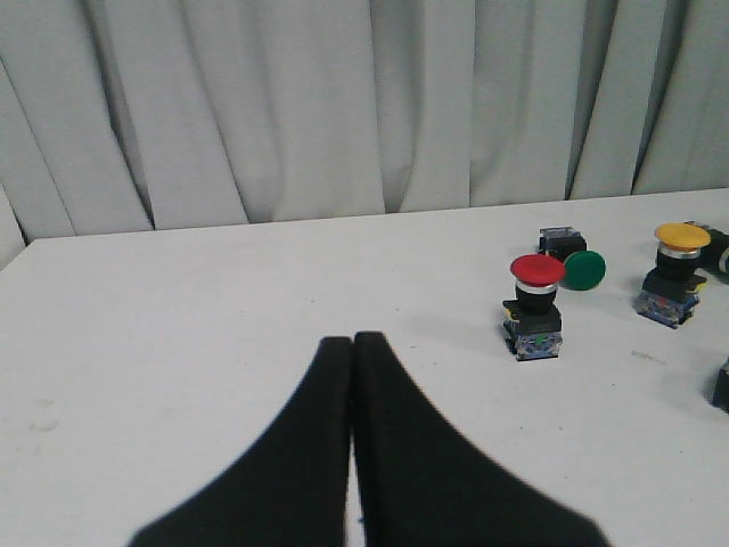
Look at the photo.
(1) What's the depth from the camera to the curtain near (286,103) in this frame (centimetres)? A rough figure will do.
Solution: About 60 cm.
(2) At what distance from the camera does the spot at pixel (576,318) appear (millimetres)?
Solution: About 481 mm.
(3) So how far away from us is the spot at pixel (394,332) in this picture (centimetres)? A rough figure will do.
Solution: About 48 cm.
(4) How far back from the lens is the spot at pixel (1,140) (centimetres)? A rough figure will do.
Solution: About 62 cm.
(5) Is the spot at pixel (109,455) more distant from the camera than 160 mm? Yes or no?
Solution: Yes.
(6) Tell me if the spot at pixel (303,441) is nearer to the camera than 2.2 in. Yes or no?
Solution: No.
